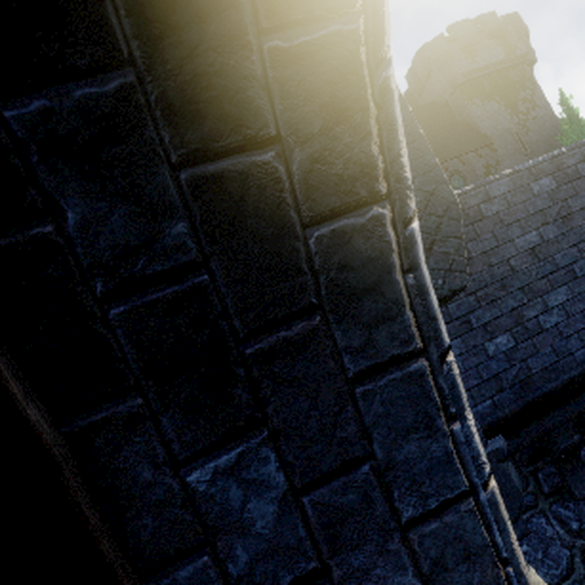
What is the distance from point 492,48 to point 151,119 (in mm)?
44443

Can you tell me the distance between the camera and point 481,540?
1.28 metres

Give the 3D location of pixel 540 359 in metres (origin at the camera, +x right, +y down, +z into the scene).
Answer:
(2.83, 0.77, 6.62)

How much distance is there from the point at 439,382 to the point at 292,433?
0.32 meters

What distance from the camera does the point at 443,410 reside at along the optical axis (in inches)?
49.9

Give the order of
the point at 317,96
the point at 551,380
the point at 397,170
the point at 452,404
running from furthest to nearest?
the point at 551,380
the point at 452,404
the point at 397,170
the point at 317,96

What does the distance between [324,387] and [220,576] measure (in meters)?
0.40

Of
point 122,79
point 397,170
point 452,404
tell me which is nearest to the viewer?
point 122,79

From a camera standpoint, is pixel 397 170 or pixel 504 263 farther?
pixel 504 263

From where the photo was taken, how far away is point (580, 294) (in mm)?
6818

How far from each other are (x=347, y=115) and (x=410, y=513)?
817mm

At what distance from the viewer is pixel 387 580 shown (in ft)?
4.12

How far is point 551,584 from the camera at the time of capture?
6.58 meters

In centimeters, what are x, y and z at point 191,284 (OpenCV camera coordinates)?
(-16, -2, 105)

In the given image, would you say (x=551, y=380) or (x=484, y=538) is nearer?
(x=484, y=538)

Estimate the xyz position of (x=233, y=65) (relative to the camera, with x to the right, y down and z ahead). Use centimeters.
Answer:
(-8, -33, 88)

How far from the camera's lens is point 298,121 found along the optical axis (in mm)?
967

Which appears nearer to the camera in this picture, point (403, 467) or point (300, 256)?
point (300, 256)

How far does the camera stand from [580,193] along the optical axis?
23.3 feet

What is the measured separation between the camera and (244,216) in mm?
1020

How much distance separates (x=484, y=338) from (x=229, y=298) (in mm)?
6034

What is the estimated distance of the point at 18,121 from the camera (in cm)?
84

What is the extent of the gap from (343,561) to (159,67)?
0.97 m
